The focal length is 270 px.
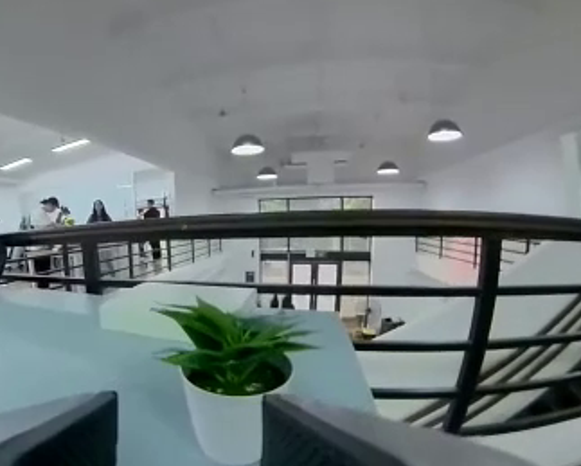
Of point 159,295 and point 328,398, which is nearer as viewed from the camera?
point 328,398

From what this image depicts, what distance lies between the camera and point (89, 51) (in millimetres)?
2281

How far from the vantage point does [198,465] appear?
0.649 ft

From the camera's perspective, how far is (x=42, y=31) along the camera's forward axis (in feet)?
5.224

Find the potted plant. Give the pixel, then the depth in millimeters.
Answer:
[231,378], 220 millimeters

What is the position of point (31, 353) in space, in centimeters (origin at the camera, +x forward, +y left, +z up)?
(32.0, 47.1, -22.8)

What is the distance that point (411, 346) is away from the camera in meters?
0.861

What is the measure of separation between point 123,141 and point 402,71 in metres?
4.454

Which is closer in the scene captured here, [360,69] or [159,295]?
[159,295]

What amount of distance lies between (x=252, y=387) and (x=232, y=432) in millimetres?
44

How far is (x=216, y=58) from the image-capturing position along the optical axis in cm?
369.1

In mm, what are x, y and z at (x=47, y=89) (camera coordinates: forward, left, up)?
(1815, 2215, 1553)

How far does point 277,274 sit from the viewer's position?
8165mm

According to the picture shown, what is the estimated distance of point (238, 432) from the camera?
0.643 feet

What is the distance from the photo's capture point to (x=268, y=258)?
26.864 feet

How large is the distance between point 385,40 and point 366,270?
5.719 metres

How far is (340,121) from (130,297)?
6222 millimetres

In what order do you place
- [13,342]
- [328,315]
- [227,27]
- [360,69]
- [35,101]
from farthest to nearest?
[360,69] > [227,27] > [35,101] > [328,315] > [13,342]
